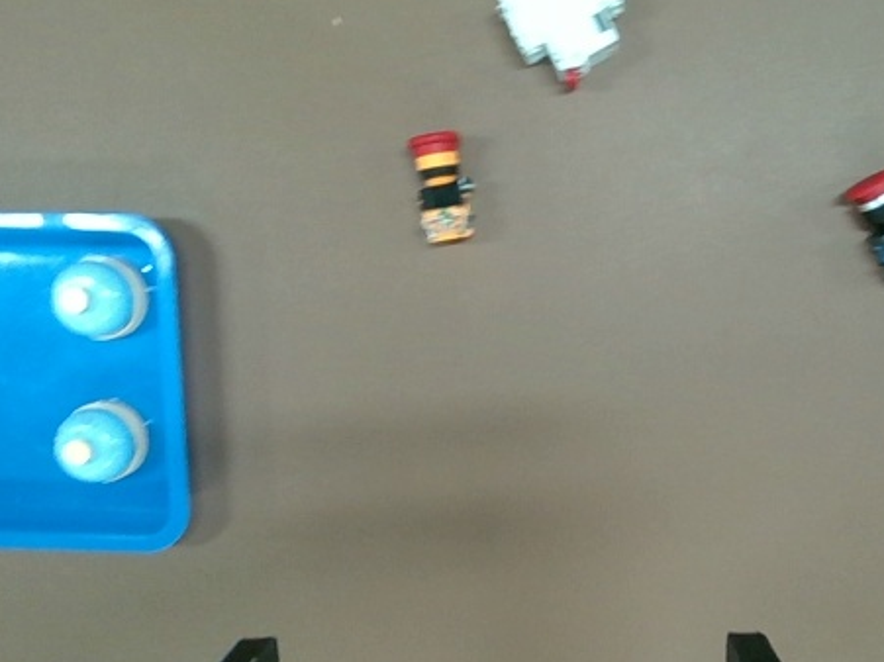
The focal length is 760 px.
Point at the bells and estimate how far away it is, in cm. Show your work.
Pixel: (93, 294)
Opposite edges: (98, 257), (98, 339)
Apparent size = 339 - 257 = 82 px
True size ~ 6.2 cm
Distance = focal length * true size / apparent size = 760 * 6.2 / 82 = 57.5 cm
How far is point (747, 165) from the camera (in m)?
0.556
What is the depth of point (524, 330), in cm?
58.4
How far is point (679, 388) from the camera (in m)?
0.583
